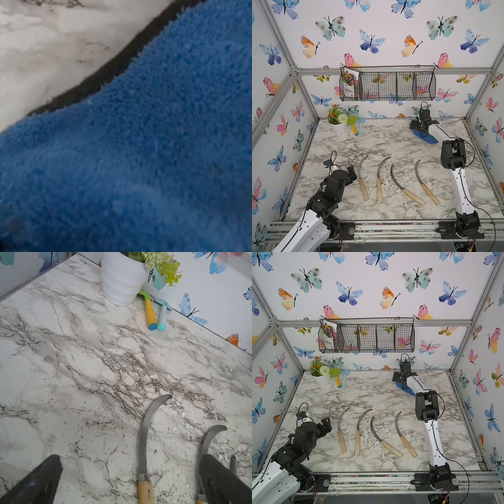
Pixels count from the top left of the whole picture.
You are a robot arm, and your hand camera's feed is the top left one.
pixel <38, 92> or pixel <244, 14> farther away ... Pixel <38, 92>.
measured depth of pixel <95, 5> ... 13 cm.
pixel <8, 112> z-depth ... 13 cm.
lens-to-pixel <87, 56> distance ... 13 cm.
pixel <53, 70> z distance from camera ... 13 cm.
